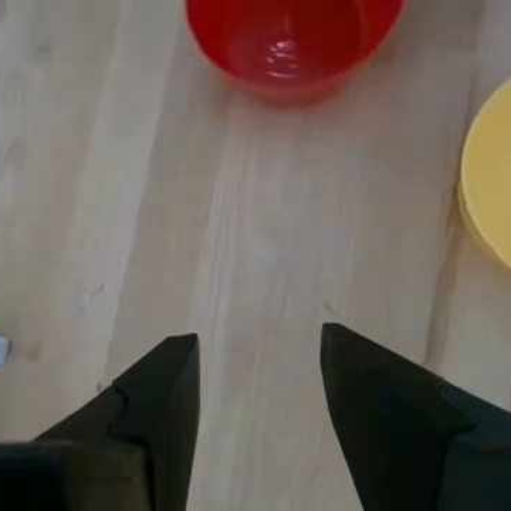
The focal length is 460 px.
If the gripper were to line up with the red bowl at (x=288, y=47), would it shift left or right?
Right, judging by the image.
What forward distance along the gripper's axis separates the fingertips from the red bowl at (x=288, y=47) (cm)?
Roughly 22.9 cm ahead of the tips.
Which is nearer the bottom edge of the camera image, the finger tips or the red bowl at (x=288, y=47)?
The finger tips are nearer the bottom of the camera image than the red bowl at (x=288, y=47).
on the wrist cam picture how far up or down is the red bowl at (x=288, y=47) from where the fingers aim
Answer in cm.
That's 8.3 cm up, gripper frame.
